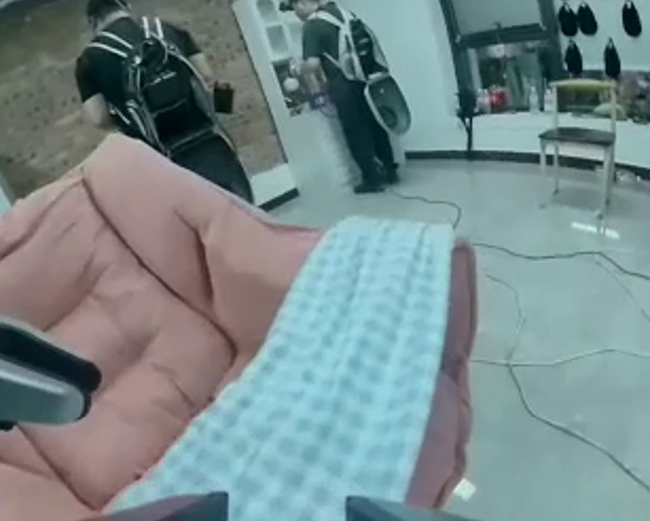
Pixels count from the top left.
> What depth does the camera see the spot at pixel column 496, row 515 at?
about 50.9cm
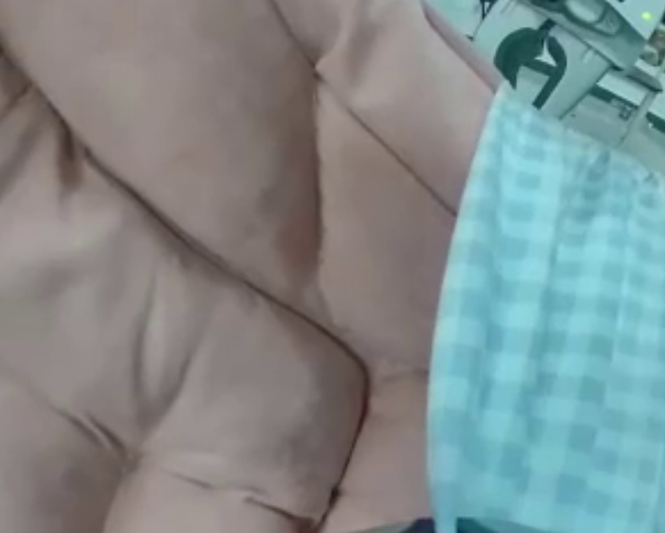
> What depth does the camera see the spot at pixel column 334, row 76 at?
about 17.1cm
